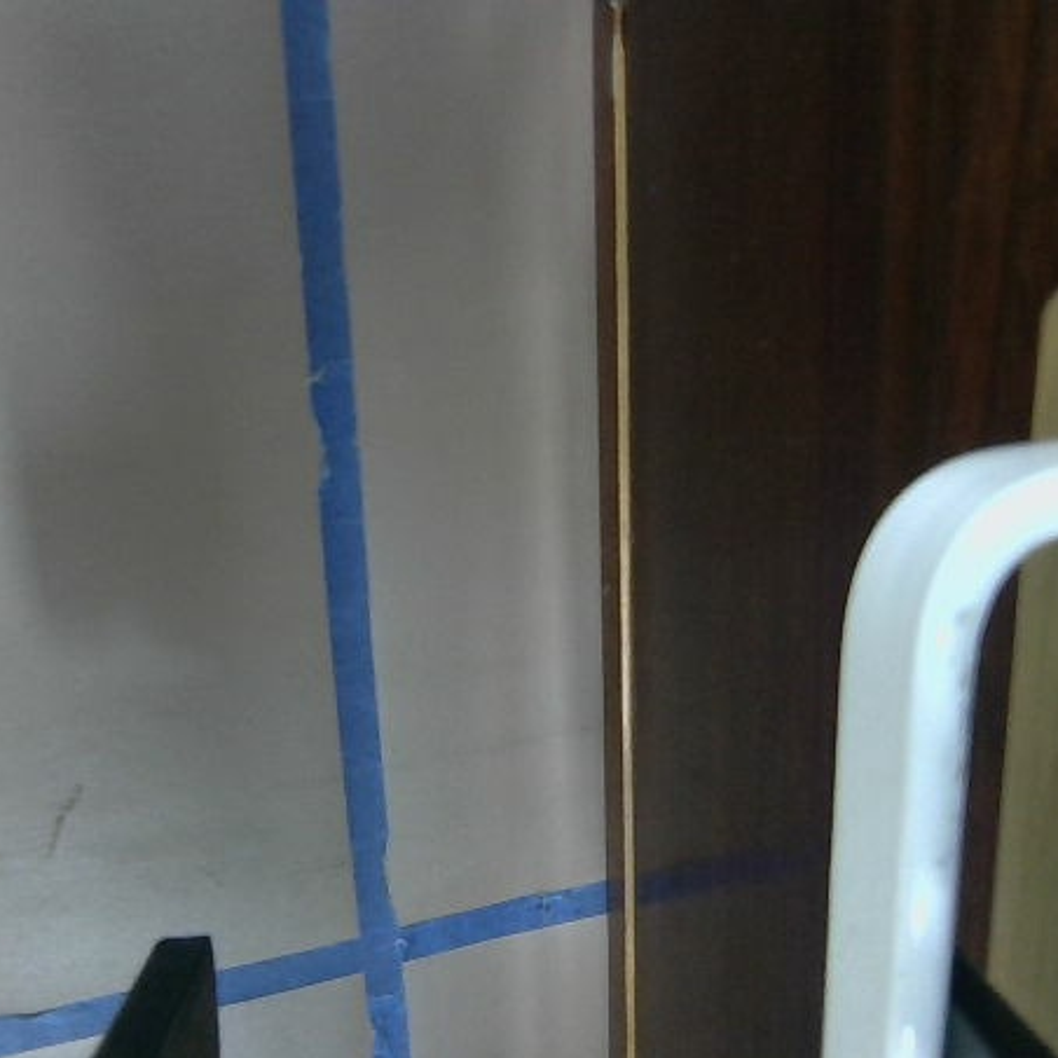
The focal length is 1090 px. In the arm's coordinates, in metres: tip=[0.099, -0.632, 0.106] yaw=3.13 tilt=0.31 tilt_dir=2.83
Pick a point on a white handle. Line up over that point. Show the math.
White handle: at (942, 551)
Spot straight below the gripper: (375, 717)
Offset right in the image ~ 0.035 m
Offset up in the image ~ 0.063 m
Image right, in the arm's axes = (cos(yaw), sin(yaw)) = (cos(3.13), sin(3.13)) = (-1.000, 0.012)
Image up, in the arm's axes = (-sin(yaw), cos(yaw)) = (-0.012, -1.000)
Move = offset right * image right + offset up * image up = 0.035 * (-1.000, 0.012) + 0.063 * (-0.012, -1.000) = (-0.036, -0.063) m
New position = tip + move = (0.099, -0.632) + (-0.036, -0.063) = (0.063, -0.695) m
Distance to move = sqrt((-0.036)**2 + (-0.063)**2) = 0.073 m
Already lined up (within 0.02 m)? 0.073 >= 0.02, so no
